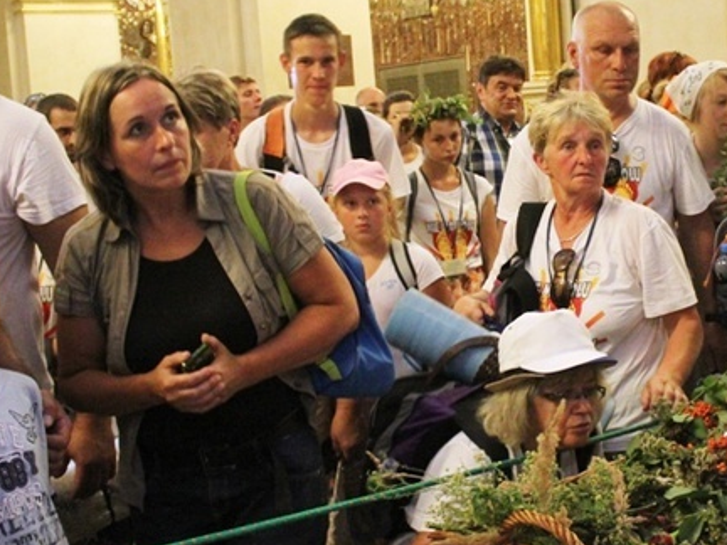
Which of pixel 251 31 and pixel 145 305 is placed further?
pixel 251 31

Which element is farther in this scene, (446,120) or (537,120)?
(446,120)

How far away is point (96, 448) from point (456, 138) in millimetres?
3355

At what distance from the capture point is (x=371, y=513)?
12.9 ft

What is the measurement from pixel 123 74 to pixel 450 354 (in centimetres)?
125

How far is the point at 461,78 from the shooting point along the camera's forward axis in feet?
56.1

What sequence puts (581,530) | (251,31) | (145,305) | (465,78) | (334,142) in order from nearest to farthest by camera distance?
(581,530)
(145,305)
(334,142)
(251,31)
(465,78)

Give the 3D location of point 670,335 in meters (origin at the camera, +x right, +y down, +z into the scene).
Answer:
(0.85, 0.17, 4.11)

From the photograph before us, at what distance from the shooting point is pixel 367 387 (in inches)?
138

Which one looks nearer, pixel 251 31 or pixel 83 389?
pixel 83 389

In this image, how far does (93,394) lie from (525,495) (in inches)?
42.4

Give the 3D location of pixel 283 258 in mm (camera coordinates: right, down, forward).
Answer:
(-177, -32, 3313)

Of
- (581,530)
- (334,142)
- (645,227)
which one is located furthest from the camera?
(334,142)

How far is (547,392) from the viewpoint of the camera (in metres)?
3.48

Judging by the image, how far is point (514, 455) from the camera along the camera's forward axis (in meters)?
3.51

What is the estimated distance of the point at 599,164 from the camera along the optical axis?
4303 mm

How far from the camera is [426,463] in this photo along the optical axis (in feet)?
12.6

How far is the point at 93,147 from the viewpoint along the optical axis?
3344 mm

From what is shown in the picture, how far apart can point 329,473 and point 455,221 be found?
181cm

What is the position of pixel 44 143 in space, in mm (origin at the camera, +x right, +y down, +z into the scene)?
(-771, -311, 3631)

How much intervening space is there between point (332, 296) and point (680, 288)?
120 centimetres

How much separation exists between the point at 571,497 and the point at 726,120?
132 inches

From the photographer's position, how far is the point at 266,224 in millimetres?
3316
